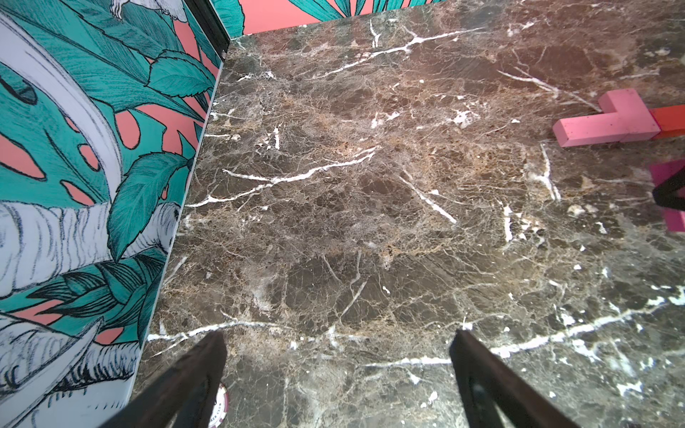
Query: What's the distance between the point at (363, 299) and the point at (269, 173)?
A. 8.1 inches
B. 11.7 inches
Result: A
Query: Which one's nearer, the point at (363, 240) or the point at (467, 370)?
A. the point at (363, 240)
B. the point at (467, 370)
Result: B
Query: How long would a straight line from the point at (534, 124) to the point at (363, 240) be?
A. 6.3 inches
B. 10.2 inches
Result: B
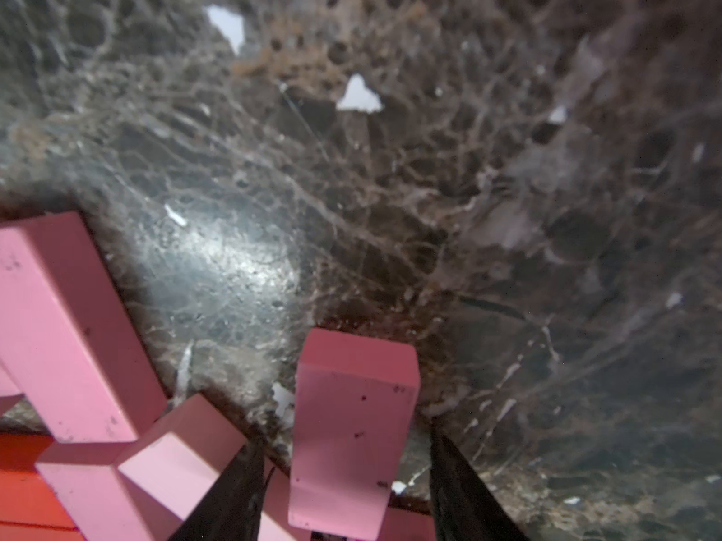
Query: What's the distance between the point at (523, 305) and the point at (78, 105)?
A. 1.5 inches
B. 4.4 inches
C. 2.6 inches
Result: B
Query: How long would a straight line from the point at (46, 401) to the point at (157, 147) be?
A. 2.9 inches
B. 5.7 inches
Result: A
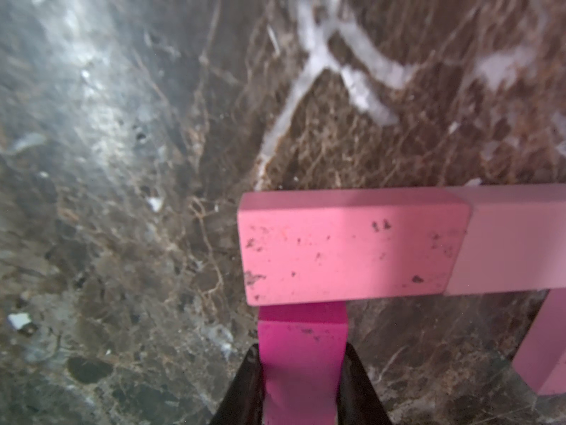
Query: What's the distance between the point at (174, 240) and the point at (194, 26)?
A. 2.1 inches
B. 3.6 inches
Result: A
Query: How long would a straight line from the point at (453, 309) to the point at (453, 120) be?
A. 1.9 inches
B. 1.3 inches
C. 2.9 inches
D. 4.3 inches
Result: C
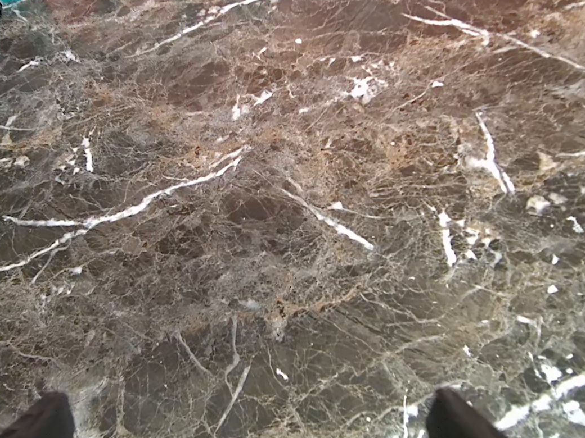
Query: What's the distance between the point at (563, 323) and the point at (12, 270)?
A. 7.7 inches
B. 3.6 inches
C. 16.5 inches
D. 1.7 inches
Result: C
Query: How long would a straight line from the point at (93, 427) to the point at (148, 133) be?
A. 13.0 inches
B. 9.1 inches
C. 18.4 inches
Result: B
